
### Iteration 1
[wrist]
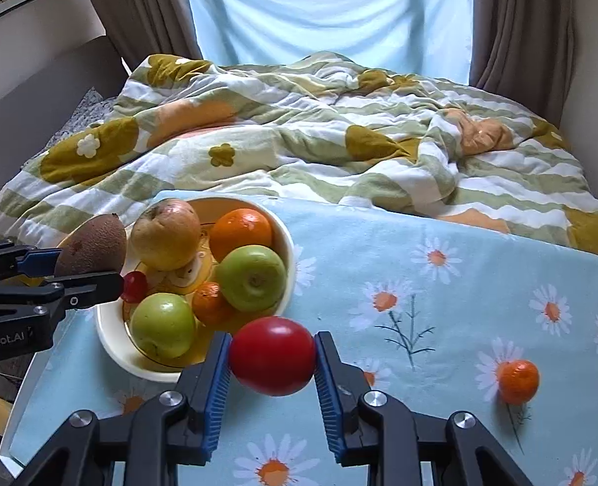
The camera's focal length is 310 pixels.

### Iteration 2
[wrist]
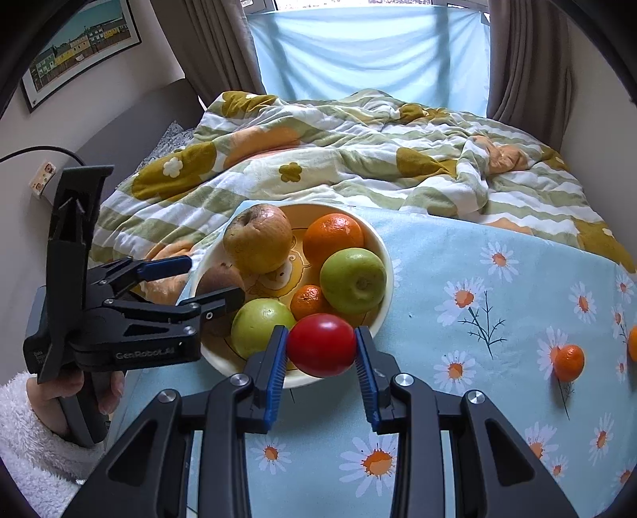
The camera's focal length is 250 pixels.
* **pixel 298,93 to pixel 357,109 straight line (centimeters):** 64.6
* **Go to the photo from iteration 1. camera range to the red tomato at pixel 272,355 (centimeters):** 9.9
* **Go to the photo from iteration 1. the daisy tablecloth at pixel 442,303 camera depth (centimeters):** 25.1
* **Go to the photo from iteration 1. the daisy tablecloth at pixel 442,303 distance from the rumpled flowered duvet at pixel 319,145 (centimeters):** 52.7
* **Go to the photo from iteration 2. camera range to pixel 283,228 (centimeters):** 22.6
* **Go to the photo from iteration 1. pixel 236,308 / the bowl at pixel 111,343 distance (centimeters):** 12.1
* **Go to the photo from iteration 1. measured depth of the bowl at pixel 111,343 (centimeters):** 21.6
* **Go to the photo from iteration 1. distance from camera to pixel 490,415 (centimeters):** 18.1
